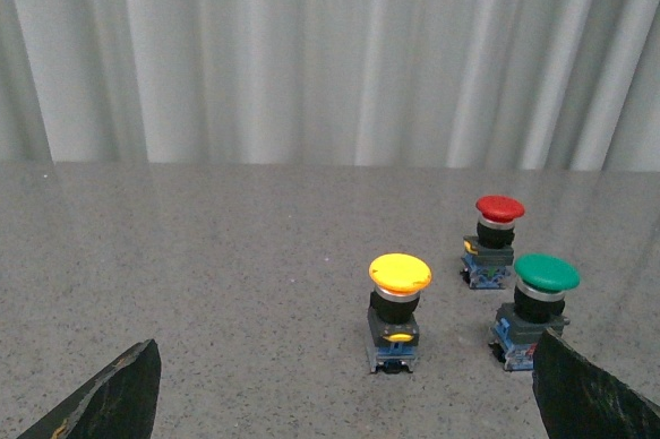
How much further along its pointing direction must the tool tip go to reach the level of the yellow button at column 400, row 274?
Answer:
0.156 m
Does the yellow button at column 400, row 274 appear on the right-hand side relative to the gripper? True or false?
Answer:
true
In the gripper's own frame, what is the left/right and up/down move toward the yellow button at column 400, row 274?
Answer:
right 0.053 m, down 0.082 m
